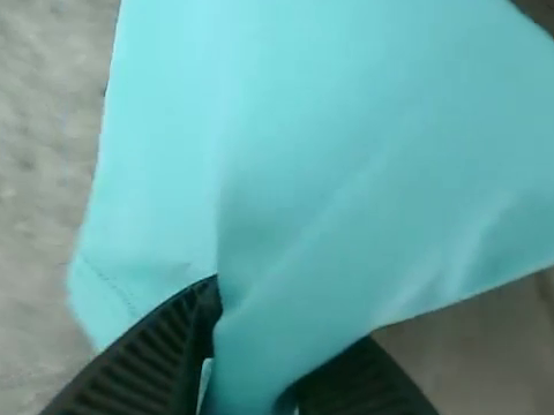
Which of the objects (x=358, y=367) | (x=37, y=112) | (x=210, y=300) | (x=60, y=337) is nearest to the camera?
(x=358, y=367)

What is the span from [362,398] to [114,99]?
0.491ft

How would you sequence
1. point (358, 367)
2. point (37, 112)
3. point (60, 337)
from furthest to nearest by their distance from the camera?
point (60, 337)
point (37, 112)
point (358, 367)

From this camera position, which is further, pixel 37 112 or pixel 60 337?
pixel 60 337

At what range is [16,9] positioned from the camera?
193 mm

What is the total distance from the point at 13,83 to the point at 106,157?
4.5 cm

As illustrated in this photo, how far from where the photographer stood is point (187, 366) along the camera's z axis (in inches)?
3.90

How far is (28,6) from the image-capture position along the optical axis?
19.3 cm

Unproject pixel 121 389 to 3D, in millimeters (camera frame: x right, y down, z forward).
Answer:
(-27, 31, 91)

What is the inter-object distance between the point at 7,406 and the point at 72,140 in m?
0.138

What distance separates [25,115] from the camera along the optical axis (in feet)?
0.680

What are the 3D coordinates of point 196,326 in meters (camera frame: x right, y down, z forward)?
(-0.017, 0.026, 0.112)

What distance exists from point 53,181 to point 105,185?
1.05 inches

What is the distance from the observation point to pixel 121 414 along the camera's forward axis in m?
0.086

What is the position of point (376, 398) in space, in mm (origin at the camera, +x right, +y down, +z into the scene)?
(17, 33, 90)

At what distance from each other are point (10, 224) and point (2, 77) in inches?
2.40

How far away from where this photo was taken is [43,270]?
0.231 metres

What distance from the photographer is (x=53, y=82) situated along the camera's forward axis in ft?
0.665

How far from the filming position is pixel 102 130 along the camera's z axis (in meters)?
0.206

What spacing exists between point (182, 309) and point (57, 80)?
0.129 meters

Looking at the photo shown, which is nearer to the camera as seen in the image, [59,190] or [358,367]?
[358,367]

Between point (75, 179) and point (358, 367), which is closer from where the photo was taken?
point (358, 367)

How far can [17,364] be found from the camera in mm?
246
